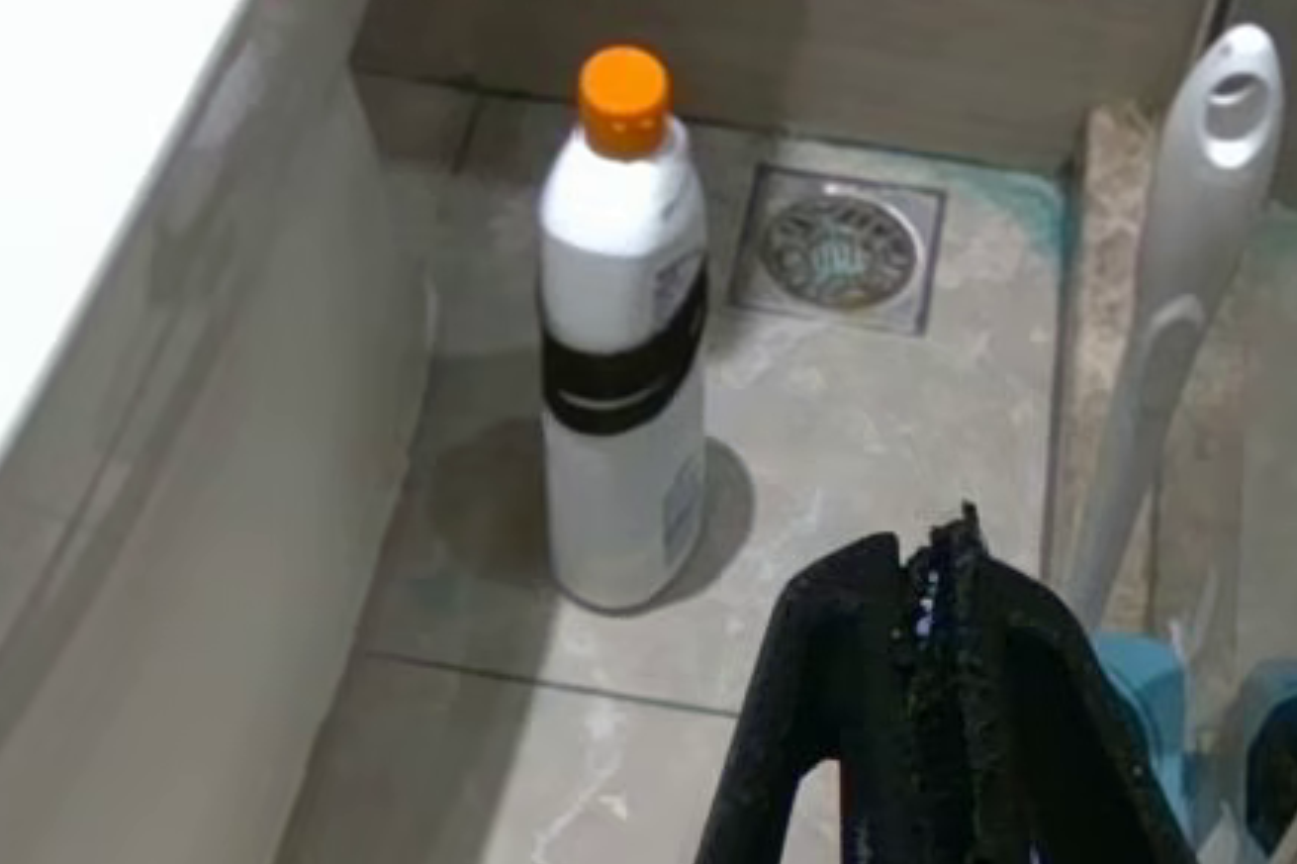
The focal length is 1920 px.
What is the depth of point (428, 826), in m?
0.761
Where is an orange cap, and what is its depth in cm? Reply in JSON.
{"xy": [621, 84], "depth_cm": 63.7}
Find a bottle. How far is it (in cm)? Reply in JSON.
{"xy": [621, 203], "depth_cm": 65.2}
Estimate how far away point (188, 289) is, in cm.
45.0
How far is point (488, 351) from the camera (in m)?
0.880
